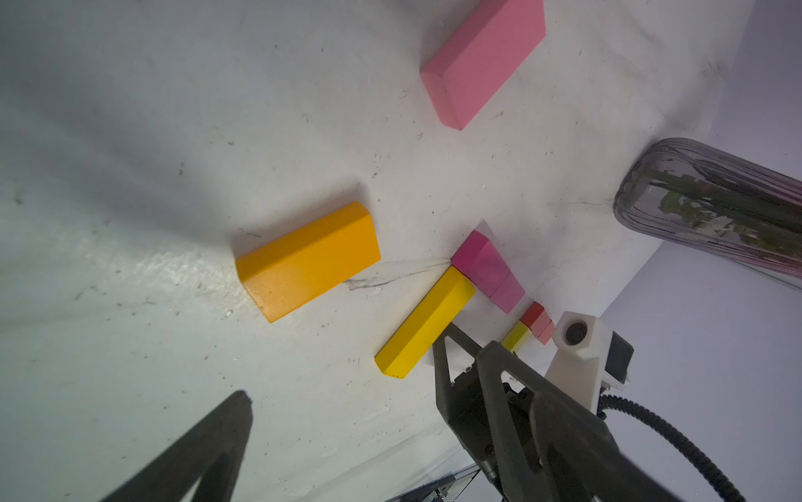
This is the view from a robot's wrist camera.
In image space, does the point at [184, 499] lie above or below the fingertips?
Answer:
Below
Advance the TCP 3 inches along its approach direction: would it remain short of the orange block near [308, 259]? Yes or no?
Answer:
No
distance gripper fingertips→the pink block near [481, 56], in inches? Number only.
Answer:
5.3
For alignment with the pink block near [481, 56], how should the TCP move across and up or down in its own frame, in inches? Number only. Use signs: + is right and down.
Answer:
1.5, -4.0
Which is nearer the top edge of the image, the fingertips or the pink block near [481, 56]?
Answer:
The pink block near [481, 56]
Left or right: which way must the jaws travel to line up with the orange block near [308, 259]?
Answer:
left
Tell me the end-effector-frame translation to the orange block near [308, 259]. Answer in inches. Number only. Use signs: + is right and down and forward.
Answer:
-1.5, -1.1, 1.7
